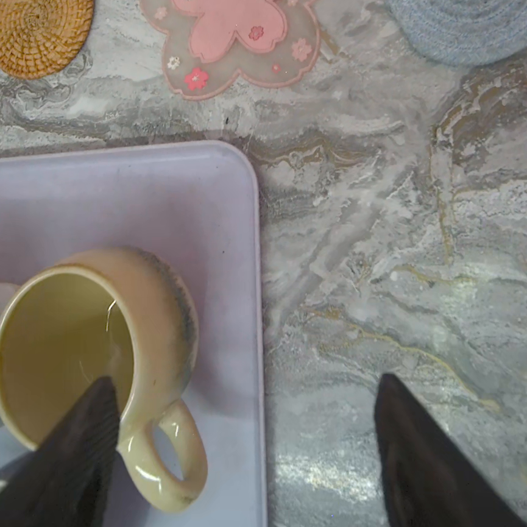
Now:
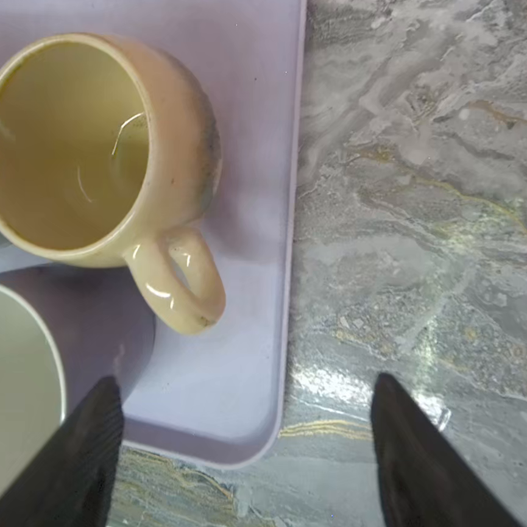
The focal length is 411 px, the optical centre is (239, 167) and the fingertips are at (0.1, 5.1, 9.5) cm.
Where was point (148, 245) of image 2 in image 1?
[138, 437]
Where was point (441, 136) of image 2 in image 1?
[378, 295]
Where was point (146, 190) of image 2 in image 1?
[133, 395]
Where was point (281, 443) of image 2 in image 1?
out of view
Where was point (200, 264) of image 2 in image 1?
[185, 434]
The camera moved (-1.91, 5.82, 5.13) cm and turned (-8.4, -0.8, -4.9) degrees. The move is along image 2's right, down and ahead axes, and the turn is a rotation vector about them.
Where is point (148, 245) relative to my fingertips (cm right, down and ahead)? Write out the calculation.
Match in image 1: (138, 437)
Lens distortion: small, but non-square pixels can throw off triangulation
Depth: about 16.4 cm
Right of the camera: about -3.7 cm
Down from the camera: about 2.9 cm
From the fingertips = (right, down, depth) - fingertips = (-3.7, 2.9, 16.4) - (0.1, 5.1, 9.5) = (-3.8, -2.2, 6.9) cm
Between the fingers? no
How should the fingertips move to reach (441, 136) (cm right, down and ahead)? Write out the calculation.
Match in image 1: (378, 295)
Lens distortion: small, but non-square pixels can throw off triangulation
Depth: about 21.1 cm
Right of the camera = (x - centre x) * depth / focal length = (441 - 239) * 21.1 / 411 = 10.4 cm
Down from the camera = (y - centre y) * depth / focal length = (136 - 167) * 21.1 / 411 = -1.6 cm
From the fingertips = (right, down, depth) - fingertips = (10.4, -1.6, 21.1) - (0.1, 5.1, 9.5) = (10.3, -6.7, 11.6) cm
Between the fingers? no
